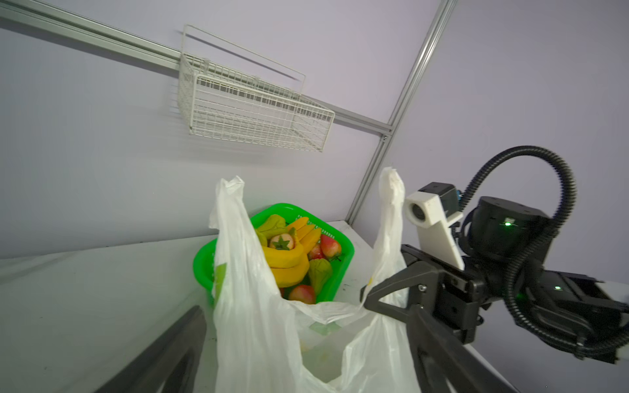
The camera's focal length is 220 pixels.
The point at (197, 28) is 44.1 cm above the table.
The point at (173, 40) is 40.9 cm above the table.
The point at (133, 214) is 6.3 cm above the table.
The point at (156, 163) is 18.3 cm above the table.
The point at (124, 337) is 0.0 cm above the table.
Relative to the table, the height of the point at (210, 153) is 21.5 cm.
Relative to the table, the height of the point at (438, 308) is 27.5 cm.
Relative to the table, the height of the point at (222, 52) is 41.9 cm.
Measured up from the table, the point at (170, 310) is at 0.0 cm.
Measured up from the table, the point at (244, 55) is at 42.9 cm.
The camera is 42.4 cm above the table.
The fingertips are 34.2 cm off the table.
